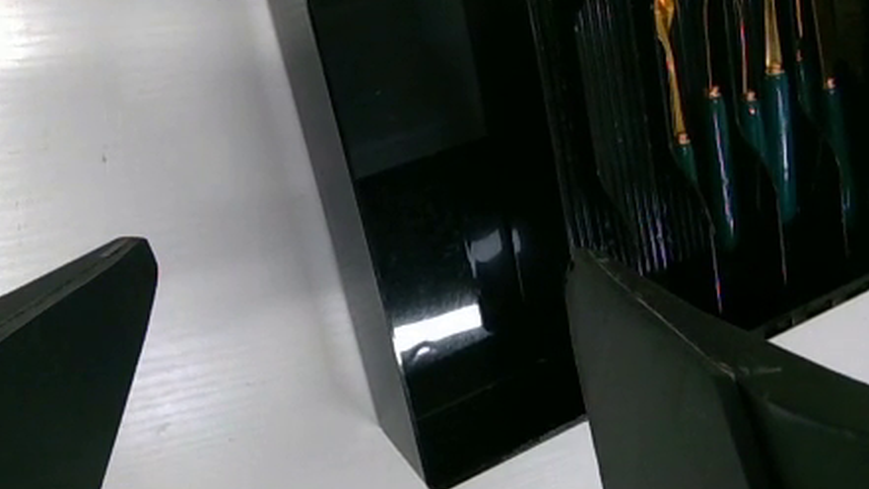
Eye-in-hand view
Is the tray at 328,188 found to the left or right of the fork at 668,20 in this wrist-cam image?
left
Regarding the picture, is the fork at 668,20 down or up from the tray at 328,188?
up
